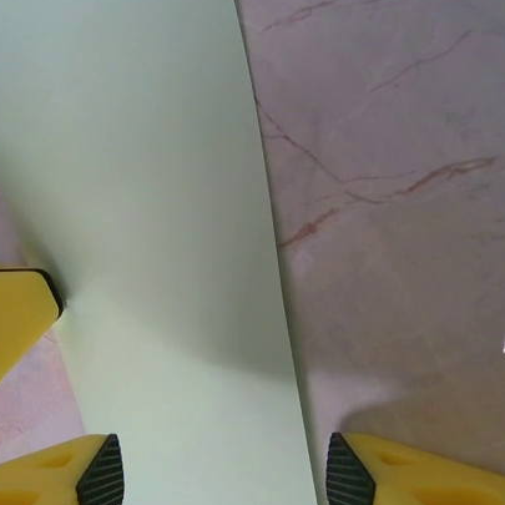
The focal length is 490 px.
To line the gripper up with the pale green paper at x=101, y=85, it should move 2.5 cm left and 6.3 cm up.
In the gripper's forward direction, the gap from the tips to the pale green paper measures 3.9 cm.
